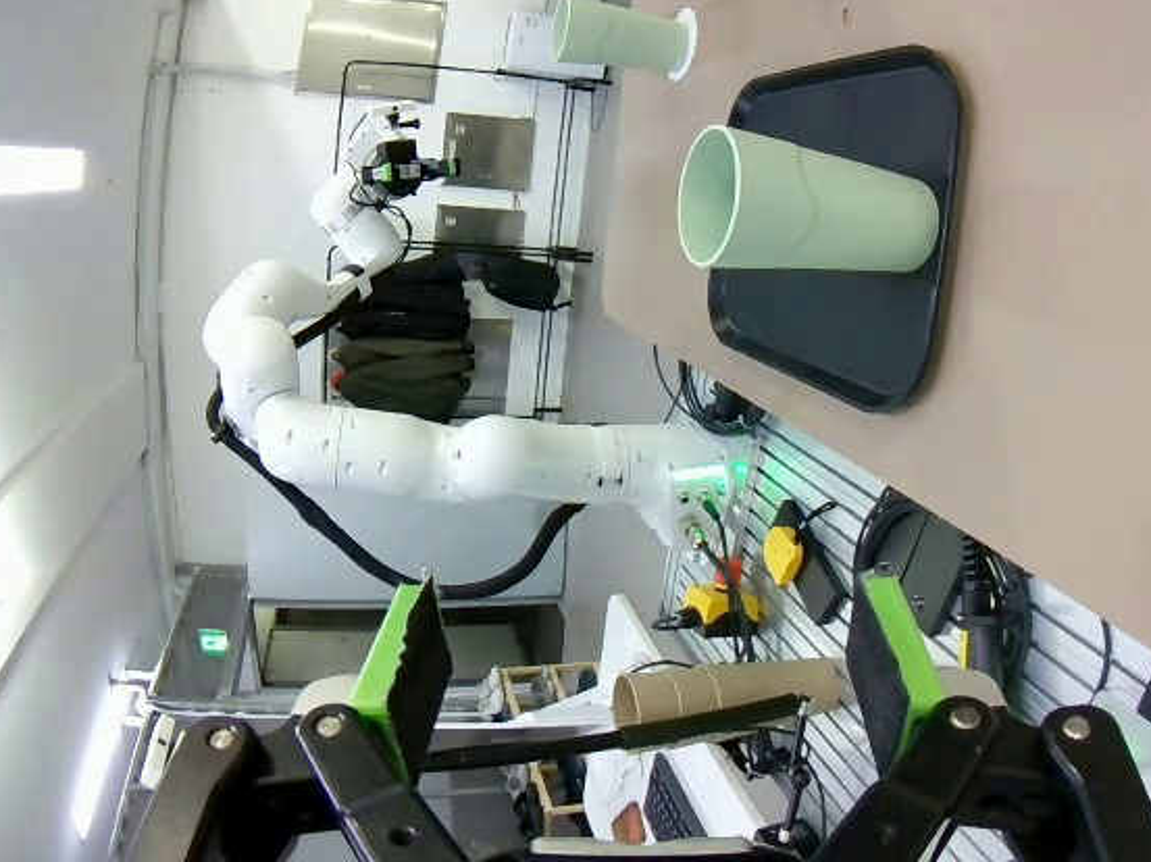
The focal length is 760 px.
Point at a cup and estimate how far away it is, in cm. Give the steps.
Position in the image: (812, 207)
Endpoints: (807, 269), (809, 150)
Apparent span = √((809 − 807)² + (269 − 150)²) = 119 px
True span ≈ 7.4 cm
Distance = focal length × true span / apparent span = 760 × 7.4 / 119 = 47.3 cm
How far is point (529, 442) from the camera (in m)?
0.947
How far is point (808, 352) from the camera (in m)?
0.626
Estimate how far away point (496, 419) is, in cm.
93.8
